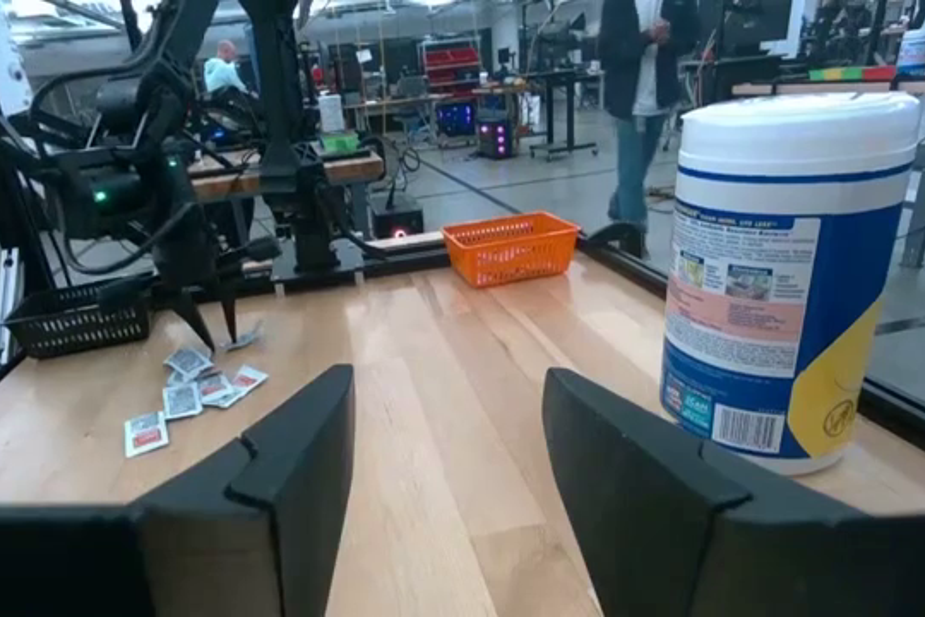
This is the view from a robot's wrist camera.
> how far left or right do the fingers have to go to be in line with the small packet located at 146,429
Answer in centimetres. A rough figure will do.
My estimate is 22 cm left.
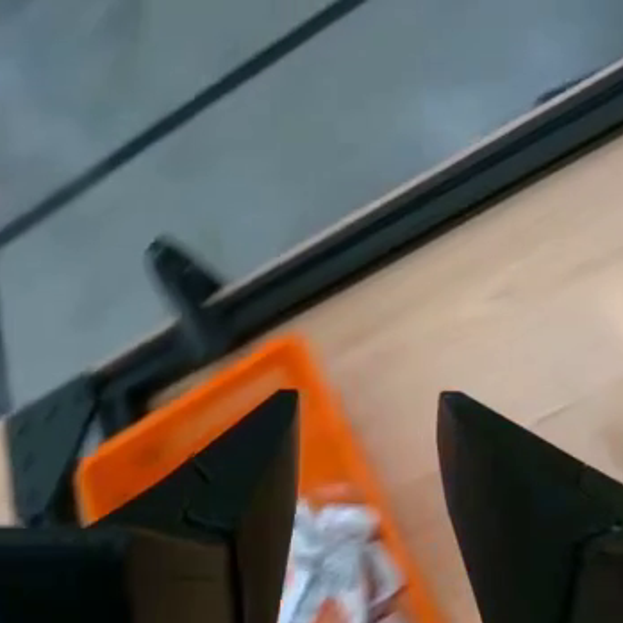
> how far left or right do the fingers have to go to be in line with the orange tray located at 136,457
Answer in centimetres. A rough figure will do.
My estimate is 9 cm left.
